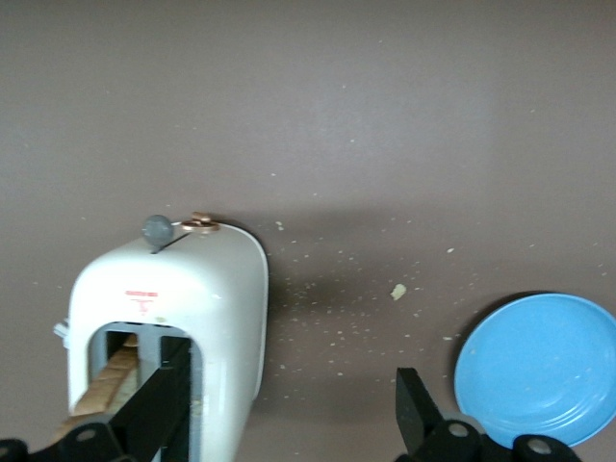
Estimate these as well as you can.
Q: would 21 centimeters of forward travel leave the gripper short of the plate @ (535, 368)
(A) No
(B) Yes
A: B
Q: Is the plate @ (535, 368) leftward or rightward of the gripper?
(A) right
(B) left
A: A
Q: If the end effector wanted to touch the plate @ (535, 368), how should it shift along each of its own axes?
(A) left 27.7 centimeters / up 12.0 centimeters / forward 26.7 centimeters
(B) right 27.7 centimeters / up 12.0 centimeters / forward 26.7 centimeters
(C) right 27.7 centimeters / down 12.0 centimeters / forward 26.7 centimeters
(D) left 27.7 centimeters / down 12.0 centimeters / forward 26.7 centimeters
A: C
